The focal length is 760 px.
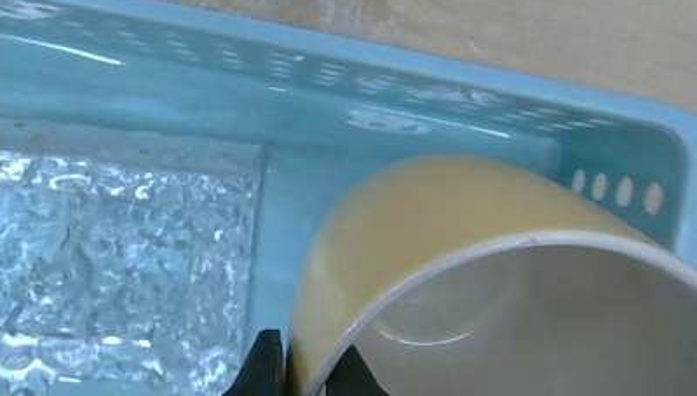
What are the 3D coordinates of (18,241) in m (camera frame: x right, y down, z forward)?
(-0.116, 0.015, 0.261)

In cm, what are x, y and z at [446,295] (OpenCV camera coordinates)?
(2.2, 2.1, 17.0)

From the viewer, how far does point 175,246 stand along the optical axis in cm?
26.6

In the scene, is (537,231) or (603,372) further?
(603,372)

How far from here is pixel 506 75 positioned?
0.188 m

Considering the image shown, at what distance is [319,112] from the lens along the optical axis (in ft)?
0.870

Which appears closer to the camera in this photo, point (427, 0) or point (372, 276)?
point (372, 276)

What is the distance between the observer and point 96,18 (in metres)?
0.190

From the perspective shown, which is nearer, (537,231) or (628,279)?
(537,231)

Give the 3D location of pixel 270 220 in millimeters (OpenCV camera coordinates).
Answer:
(-28, 8, 268)

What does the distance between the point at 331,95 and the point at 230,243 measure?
63 millimetres

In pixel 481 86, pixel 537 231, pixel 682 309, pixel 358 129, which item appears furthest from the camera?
pixel 358 129

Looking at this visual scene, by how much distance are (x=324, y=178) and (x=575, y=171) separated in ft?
0.280

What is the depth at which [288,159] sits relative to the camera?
10.47 inches

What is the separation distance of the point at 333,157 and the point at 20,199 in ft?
0.362

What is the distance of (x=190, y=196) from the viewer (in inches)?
10.31

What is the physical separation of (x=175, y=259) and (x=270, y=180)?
0.044 meters

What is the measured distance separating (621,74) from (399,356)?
0.157 m

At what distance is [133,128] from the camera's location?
0.261 m

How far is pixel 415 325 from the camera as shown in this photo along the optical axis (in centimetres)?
17.2

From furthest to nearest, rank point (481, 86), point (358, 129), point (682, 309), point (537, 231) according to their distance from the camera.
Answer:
point (358, 129), point (481, 86), point (682, 309), point (537, 231)

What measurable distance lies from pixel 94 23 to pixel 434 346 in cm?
12.2

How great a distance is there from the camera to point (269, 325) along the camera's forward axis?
271 mm
